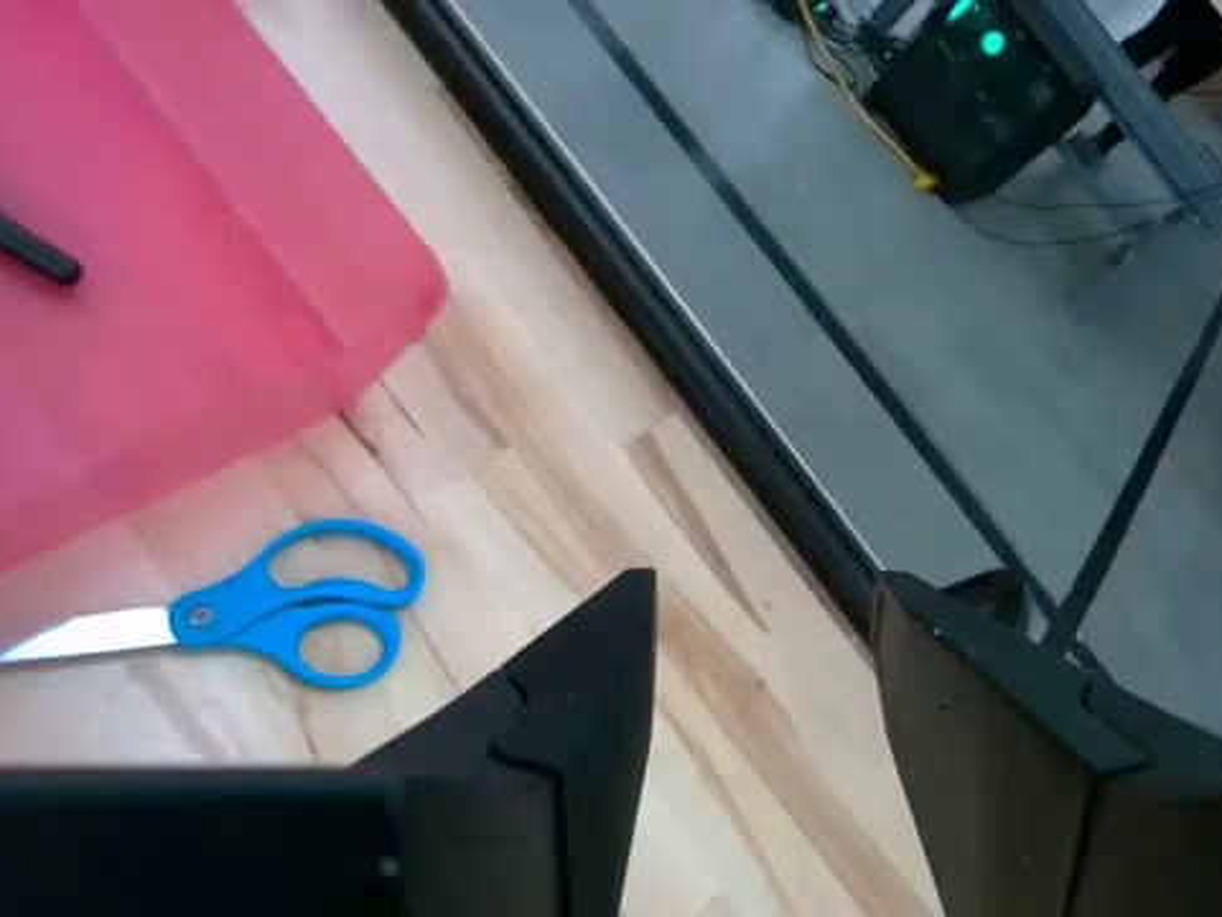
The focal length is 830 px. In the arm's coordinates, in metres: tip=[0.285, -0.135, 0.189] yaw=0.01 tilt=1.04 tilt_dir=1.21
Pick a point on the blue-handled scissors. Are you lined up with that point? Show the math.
Blue-handled scissors: pixel (250, 612)
Where the gripper would land if it went straight down: (379, 825)
Offset right in the picture ≈ -0.053 m
Offset up in the picture ≈ 0.057 m
Picture right, in the arm's axes = (cos(yaw), sin(yaw)) = (cos(0.01), sin(0.01)) = (1.000, 0.010)
Picture up, in the arm's axes = (-sin(yaw), cos(yaw)) = (-0.010, 1.000)
Move = offset right × picture right + offset up × picture up = -0.053 × (1.000, 0.010) + 0.057 × (-0.010, 1.000) = (-0.054, 0.056) m
Target = tip + move = (0.285, -0.135) + (-0.054, 0.056) = (0.231, -0.079) m
Length of the move = √((-0.054)² + 0.056²) = 0.078 m
Lined up (within 0.02 m)? 0.078 ≥ 0.02, so no
